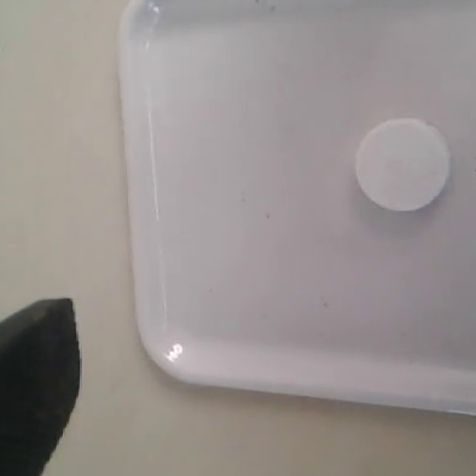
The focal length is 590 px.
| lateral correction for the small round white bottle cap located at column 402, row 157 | Right. |
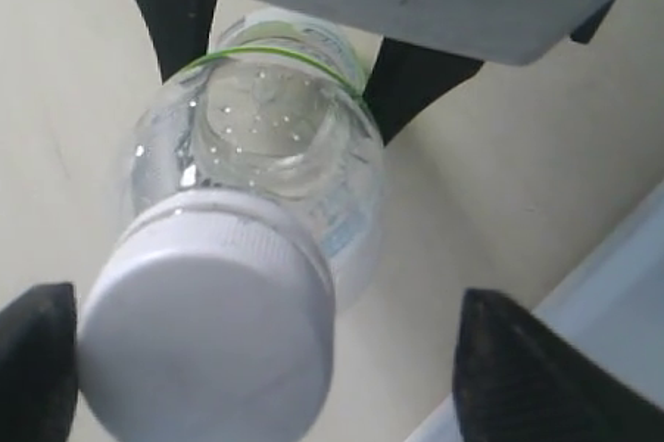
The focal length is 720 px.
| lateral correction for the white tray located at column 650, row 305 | Right. |
